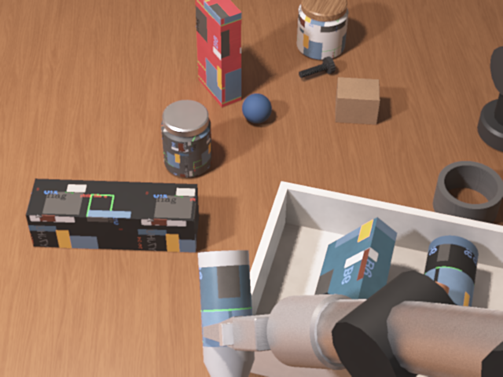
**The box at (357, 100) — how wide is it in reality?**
~0.07 m

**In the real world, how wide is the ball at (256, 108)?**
~0.05 m

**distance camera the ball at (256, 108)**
~1.46 m

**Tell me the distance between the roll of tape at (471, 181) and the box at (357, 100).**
~0.21 m

